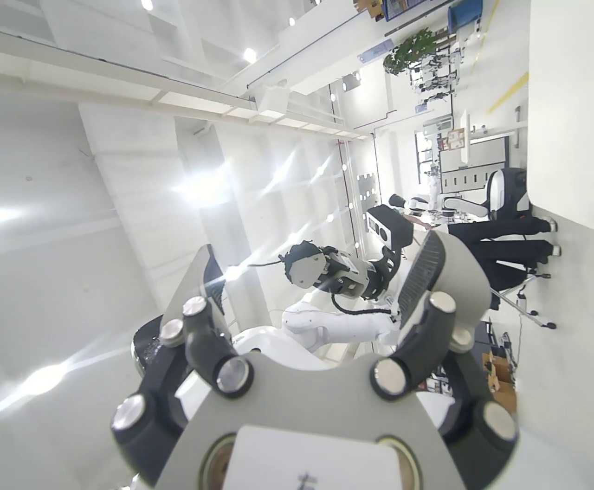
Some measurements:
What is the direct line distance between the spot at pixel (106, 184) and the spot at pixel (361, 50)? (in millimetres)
roughly 5585 mm
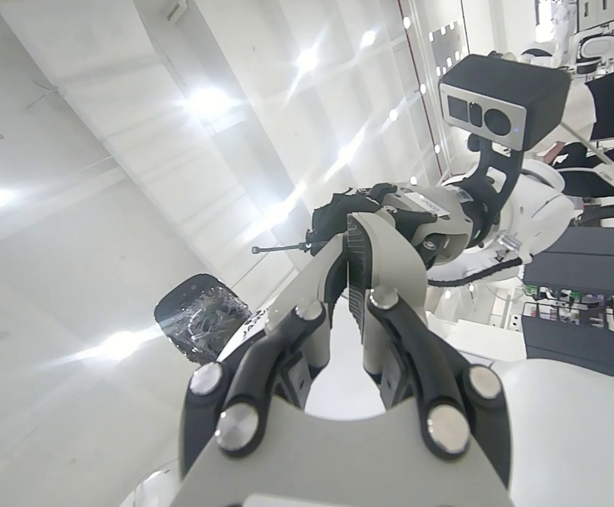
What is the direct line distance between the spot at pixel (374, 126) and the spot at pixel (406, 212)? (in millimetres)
roughly 7166 mm
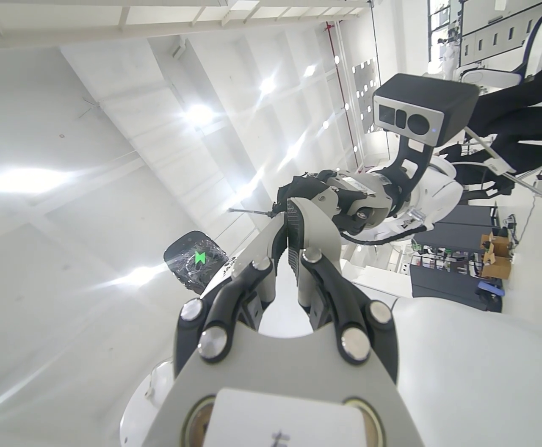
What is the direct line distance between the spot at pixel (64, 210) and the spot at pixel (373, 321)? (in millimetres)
roughly 5984 mm
